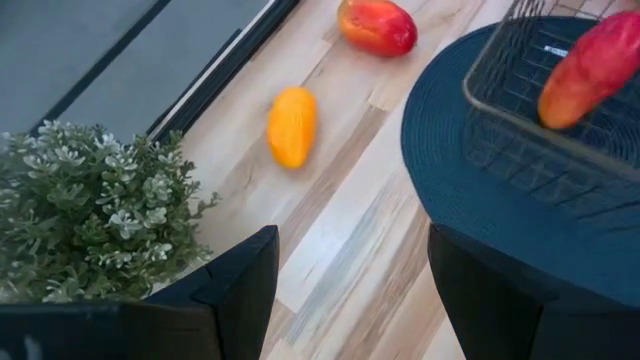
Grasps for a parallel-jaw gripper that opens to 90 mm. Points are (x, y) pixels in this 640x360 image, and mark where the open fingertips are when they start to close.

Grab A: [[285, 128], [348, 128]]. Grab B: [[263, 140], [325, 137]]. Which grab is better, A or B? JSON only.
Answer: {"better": "B", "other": "finger_hits_object"}

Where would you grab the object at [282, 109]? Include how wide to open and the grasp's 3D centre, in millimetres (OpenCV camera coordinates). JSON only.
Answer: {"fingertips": [[262, 139], [327, 125]], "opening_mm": 84, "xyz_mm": [-36, -65, 414]}

